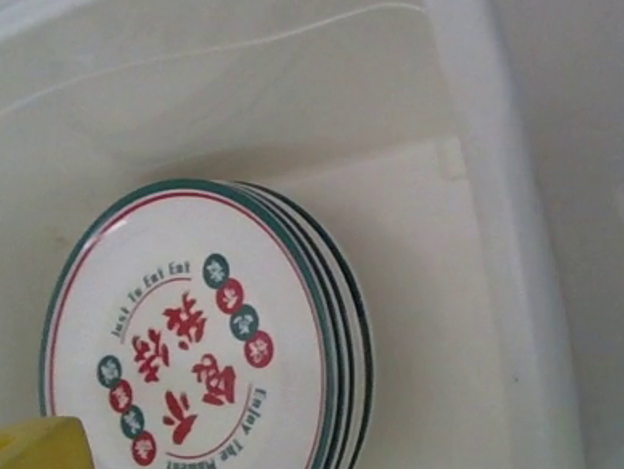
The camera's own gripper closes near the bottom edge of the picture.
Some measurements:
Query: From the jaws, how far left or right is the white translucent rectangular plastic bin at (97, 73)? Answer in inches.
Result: 4.1 in left
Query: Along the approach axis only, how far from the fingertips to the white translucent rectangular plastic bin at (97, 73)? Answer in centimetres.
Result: About 15.3 cm
